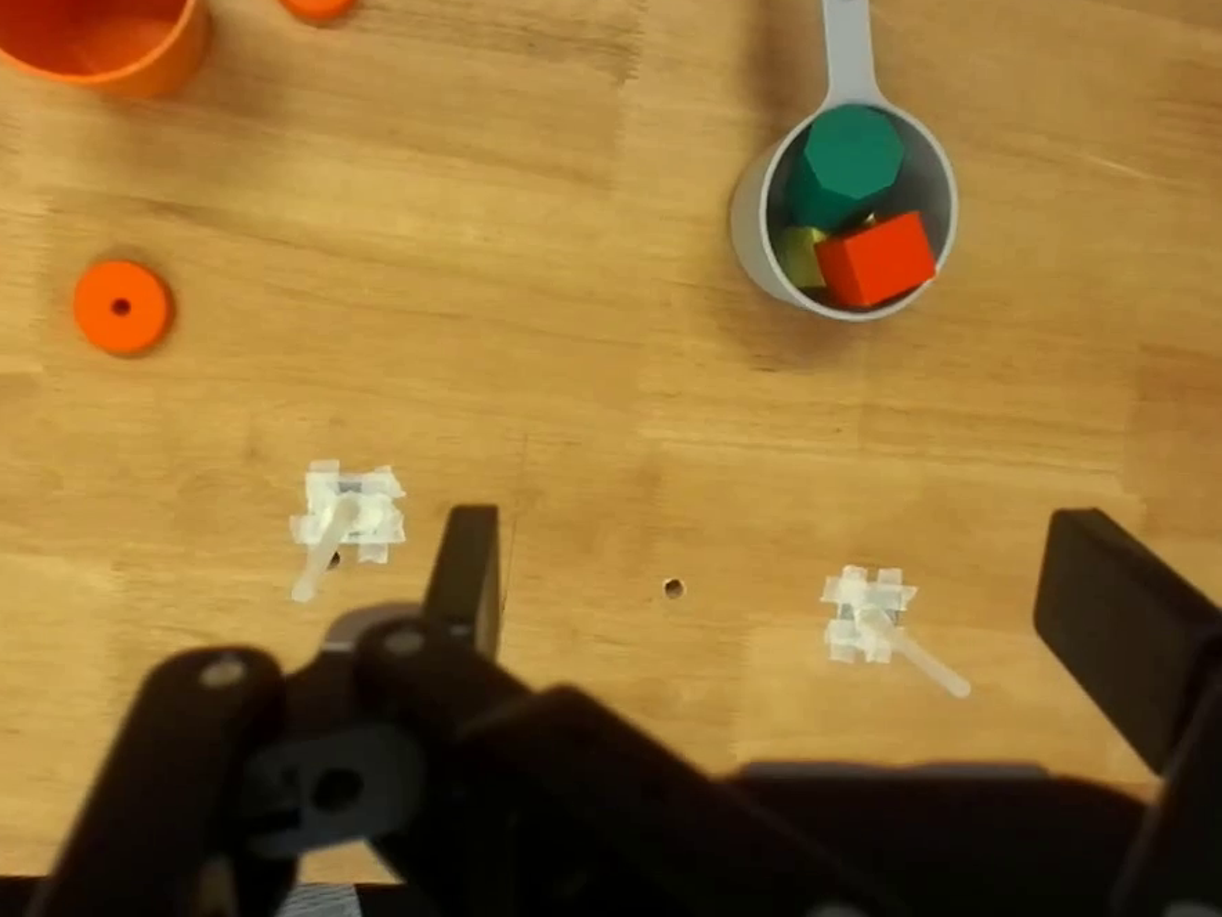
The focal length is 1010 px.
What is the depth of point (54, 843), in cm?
44.2
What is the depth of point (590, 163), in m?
0.446
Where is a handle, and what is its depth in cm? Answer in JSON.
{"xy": [853, 85], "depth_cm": 40.2}
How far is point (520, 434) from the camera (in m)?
0.456
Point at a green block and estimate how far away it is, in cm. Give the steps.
Location: (853, 151)
Opposite edges: (825, 229), (865, 109)
Size in the image = √((865 − 825)² + (229 − 109)²) = 126 px
Physical size ≈ 4.9 cm
Distance from the camera = focal length × physical size / size in the image = 1010 × 4.9 / 126 = 39.3 cm
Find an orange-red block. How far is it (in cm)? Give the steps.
Location: (878, 262)
Opposite edges: (825, 280), (930, 245)
Size in the image = √((930 − 825)² + (280 − 245)²) = 111 px
Physical size ≈ 4.3 cm
Distance from the camera = focal length × physical size / size in the image = 1010 × 4.3 / 111 = 39.1 cm
